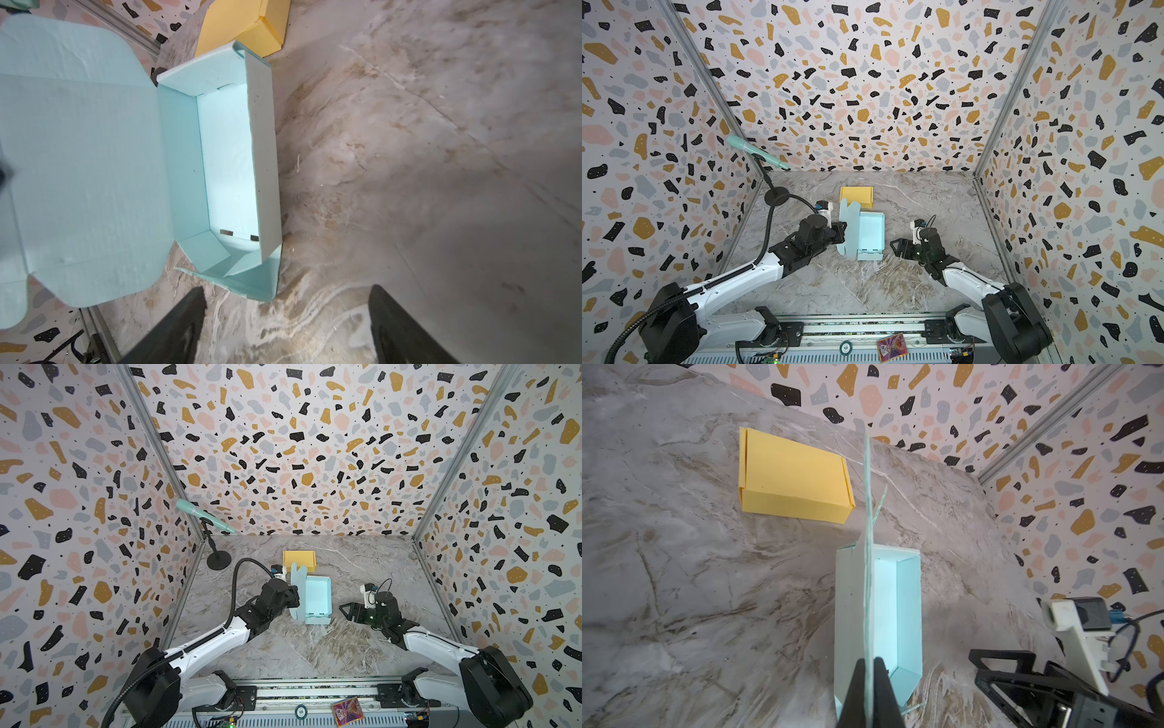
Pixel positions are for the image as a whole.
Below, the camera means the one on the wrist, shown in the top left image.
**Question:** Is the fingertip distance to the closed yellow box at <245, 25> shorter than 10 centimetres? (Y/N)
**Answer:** N

